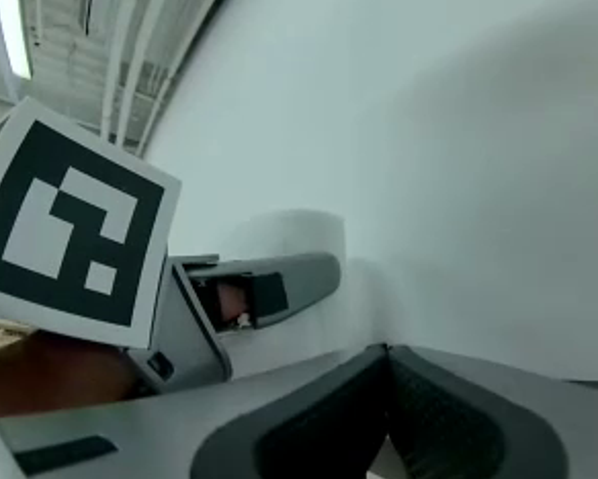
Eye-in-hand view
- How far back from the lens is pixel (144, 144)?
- Roughly 133 in from the viewpoint.
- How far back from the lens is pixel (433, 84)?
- Roughly 9 in from the viewpoint.
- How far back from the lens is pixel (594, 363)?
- Roughly 4 in from the viewpoint.
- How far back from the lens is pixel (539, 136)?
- Roughly 6 in from the viewpoint.
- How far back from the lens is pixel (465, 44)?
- Roughly 8 in from the viewpoint.
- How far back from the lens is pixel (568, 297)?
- Roughly 5 in from the viewpoint.
